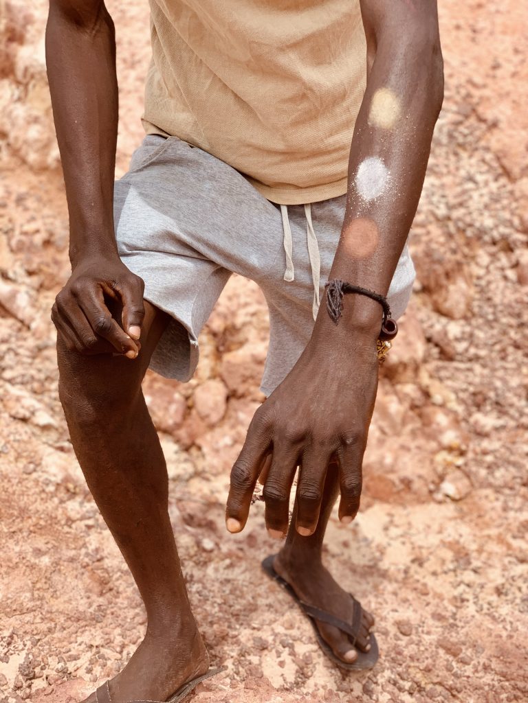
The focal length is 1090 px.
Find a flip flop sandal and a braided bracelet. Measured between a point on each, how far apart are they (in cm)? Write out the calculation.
Flip flop sandal: at (331, 620), depth ≈ 156.5 cm
Braided bracelet: at (337, 310), depth ≈ 108.5 cm
Gap in the image plane ≈ 43.0 cm
Depth gap = 156.5 − 108.5 = 48.0 cm
Straight-line distance = √(gap in the image plane² + depth gap²) = √(43.0² + 48.0²) = 64.4 cm
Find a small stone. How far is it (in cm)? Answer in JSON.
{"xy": [211, 401], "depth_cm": 198.8}
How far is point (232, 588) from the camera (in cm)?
164.6
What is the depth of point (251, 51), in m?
1.268
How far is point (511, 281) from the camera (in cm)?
223.9
